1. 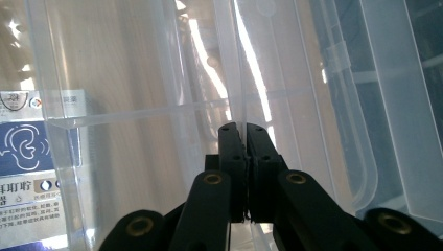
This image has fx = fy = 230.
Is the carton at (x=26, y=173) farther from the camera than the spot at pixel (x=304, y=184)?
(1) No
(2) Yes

2

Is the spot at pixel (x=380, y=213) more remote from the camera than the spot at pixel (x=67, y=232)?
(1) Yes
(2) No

2

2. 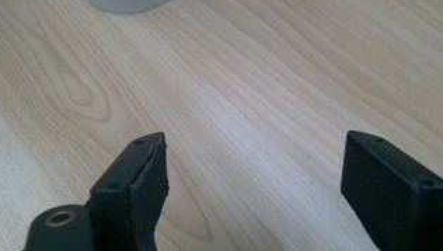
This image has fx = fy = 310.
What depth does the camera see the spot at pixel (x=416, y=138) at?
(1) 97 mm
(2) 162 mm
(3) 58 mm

2

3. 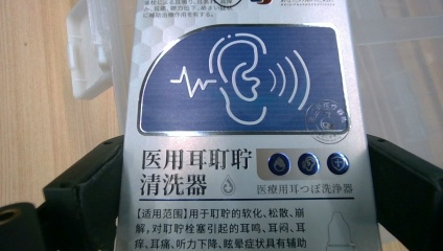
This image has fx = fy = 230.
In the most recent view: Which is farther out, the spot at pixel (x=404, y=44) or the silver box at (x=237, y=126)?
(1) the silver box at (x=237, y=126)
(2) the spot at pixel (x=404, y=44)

2

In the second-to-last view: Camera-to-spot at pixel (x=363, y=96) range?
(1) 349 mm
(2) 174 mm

2

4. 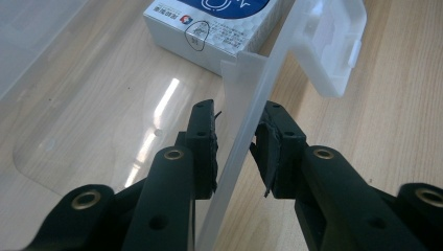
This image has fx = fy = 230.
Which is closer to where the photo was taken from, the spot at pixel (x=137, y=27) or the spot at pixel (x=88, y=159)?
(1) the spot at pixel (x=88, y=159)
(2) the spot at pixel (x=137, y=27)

1

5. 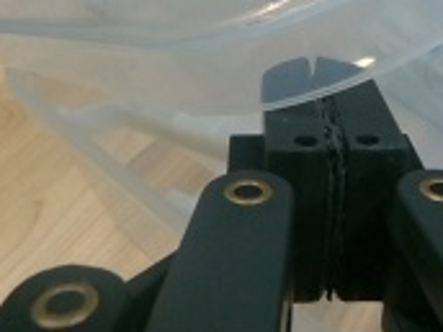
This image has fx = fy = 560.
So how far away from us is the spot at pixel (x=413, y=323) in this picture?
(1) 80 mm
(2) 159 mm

1

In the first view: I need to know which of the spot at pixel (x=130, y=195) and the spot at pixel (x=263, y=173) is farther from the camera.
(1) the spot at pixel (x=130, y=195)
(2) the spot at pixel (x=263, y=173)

1

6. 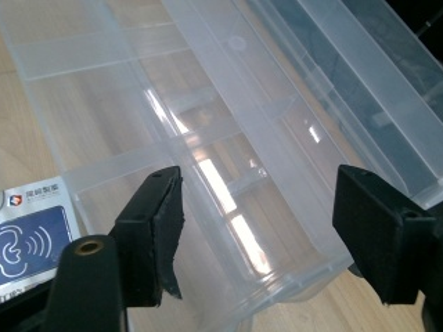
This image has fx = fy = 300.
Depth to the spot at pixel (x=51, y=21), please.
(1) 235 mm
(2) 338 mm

2

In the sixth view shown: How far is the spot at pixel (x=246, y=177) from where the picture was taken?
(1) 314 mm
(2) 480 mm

1

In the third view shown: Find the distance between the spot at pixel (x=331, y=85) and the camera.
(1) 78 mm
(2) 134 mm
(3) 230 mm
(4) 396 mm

1

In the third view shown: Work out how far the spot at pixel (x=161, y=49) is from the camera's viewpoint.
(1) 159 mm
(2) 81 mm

2

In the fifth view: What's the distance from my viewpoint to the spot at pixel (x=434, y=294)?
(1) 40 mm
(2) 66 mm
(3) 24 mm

2

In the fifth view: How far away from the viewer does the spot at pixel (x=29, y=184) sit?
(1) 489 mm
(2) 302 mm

2

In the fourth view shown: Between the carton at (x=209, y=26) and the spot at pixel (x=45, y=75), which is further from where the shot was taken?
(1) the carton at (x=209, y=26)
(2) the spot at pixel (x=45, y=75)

2

